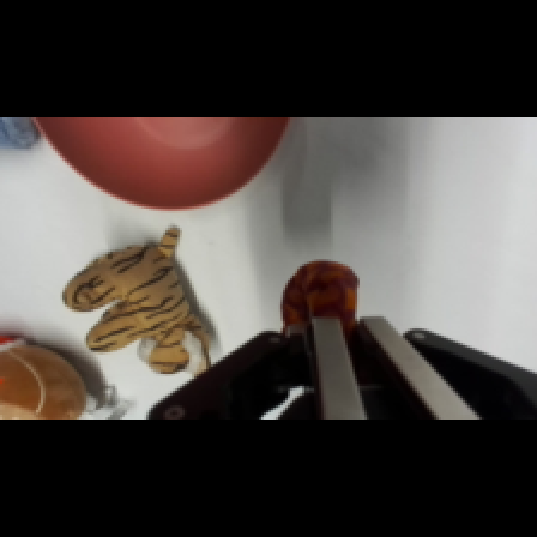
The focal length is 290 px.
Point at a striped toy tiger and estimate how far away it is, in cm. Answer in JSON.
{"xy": [135, 300], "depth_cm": 23.0}
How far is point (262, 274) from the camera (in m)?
0.277
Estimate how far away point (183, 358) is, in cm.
25.6
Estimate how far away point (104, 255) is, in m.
0.273
